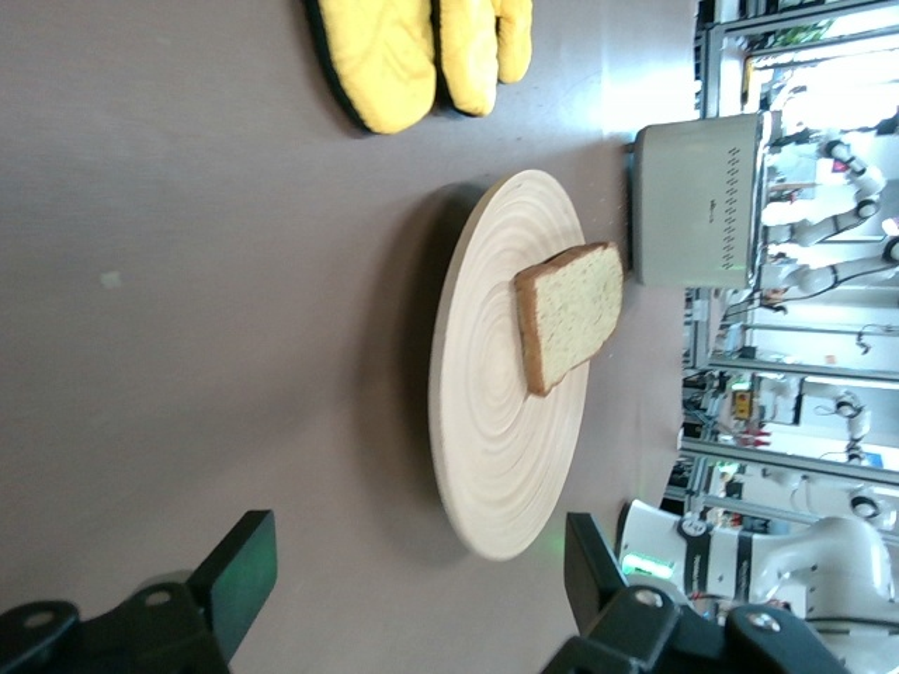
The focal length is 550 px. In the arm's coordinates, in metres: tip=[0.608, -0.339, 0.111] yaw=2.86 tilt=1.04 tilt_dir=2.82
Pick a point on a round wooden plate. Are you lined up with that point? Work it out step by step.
Round wooden plate: pixel (503, 441)
Spot straight below the gripper: (182, 479)
Offset right in the image ~ 0.276 m
Offset up in the image ~ -0.058 m, after correcting for the viewing angle (in raw pixels, the point is above the landing spot)
Image right, in the arm's axes = (cos(yaw), sin(yaw)) = (cos(2.86), sin(2.86)) = (-0.961, 0.278)
Image up, in the arm's axes = (-sin(yaw), cos(yaw)) = (-0.278, -0.961)
Move = offset right * image right + offset up * image up = 0.276 * (-0.961, 0.278) + (-0.058) * (-0.278, -0.961) = (-0.249, 0.132) m
Goal = tip + move = (0.608, -0.339) + (-0.249, 0.132) = (0.359, -0.207) m
Distance to move = sqrt((-0.249)**2 + 0.132**2) = 0.282 m
Lined up (within 0.02 m)? 0.282 >= 0.02, so no
